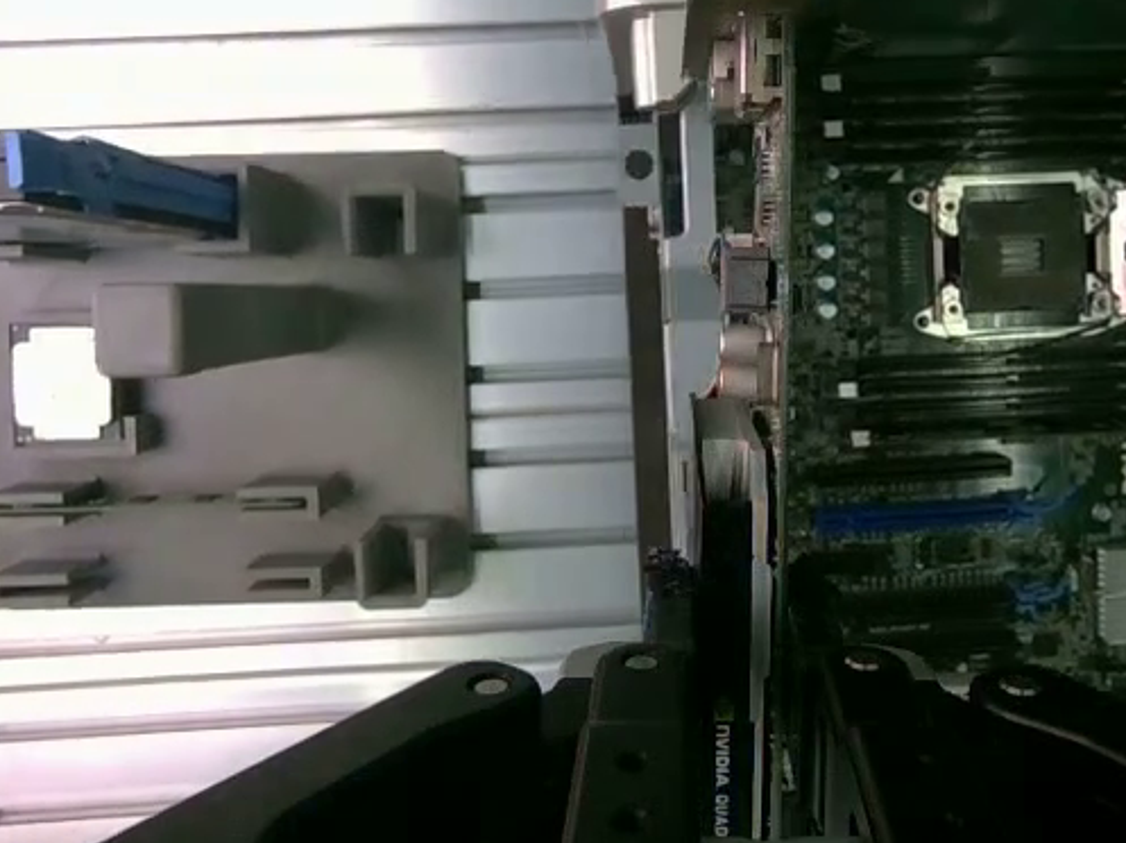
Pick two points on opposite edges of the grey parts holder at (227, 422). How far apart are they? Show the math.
Real size: about 20.4 cm
Edge pixels: (223, 158), (228, 600)
Apparent size = sqrt((228 - 223)^2 + (600 - 158)^2) = 442 px
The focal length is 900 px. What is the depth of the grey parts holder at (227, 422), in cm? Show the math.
Distance = focal length * real size / apparent size = 900 * 20.4 / 442 = 41.5 cm
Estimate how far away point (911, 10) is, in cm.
32.6
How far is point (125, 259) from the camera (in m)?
0.405
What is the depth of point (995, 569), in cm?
41.2
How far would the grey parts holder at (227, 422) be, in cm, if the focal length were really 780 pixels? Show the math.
Distance = focal length * real size / apparent size = 780 * 20.4 / 442 = 36.0 cm
